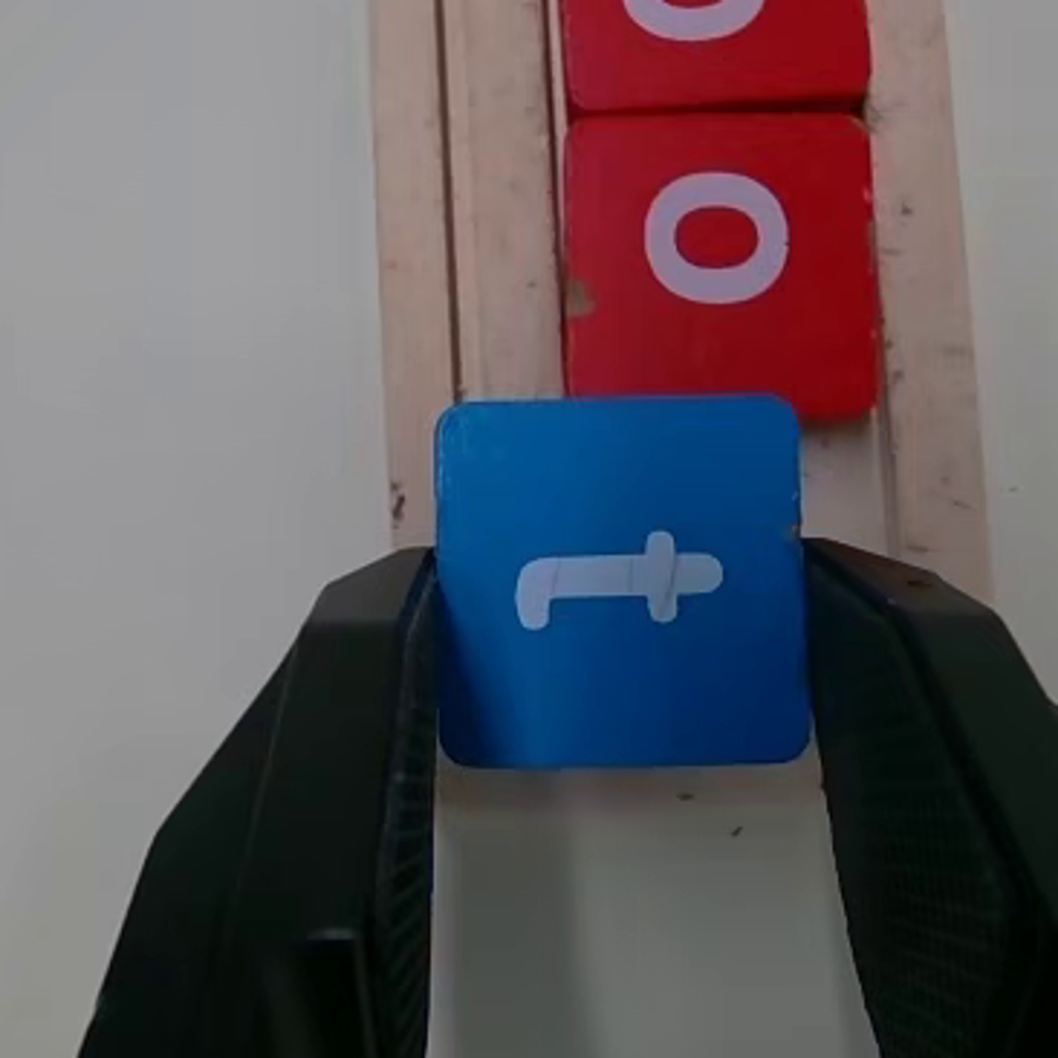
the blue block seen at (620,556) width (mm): 30
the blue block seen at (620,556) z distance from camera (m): 0.094
